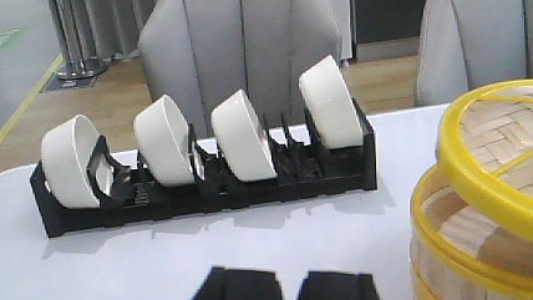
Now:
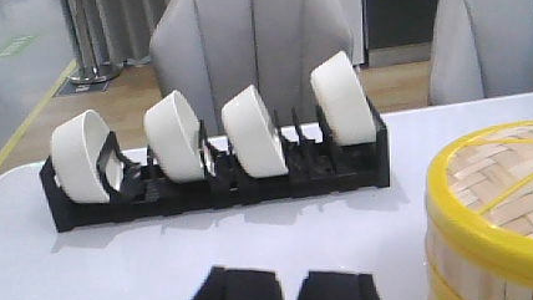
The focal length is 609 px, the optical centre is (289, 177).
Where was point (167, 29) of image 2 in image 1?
[156, 27]
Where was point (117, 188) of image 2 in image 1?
[107, 193]
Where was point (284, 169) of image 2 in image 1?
[273, 173]
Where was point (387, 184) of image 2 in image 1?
[374, 187]
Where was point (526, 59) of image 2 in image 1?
[511, 59]
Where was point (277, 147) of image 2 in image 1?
[265, 151]
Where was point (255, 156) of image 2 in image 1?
[244, 160]
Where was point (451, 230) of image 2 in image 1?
[434, 240]
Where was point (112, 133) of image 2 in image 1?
[102, 137]
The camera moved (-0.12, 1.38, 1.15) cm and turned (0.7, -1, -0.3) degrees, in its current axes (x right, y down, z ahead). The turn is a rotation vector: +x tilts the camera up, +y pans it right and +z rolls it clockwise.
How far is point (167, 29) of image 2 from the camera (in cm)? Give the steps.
Same point in image 1: (156, 27)
Lens distortion: small
Without the rotation = (156, 27) rotated by (-0.7, 1, 0.3) degrees = (168, 35)
Shift in y = 35 - 29 = 6 px, too small to triangulate
Depth ≈ 148.5 cm
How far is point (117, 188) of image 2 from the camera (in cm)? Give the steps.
Same point in image 1: (107, 193)
Lens distortion: small
Without the rotation = (107, 193) rotated by (-0.7, 1, 0.3) degrees = (118, 199)
Shift in y = 199 - 188 = 11 px
Pixels from centre = 199 - 177 = 22 px
Depth = (focal length · move down - pixels from centre · move ahead) / shift = (609 · 1.38 - 22 · 1.15) / 11 = (840.42 - 25.3) / 11 = 815.12 / 11 = 74.1 cm
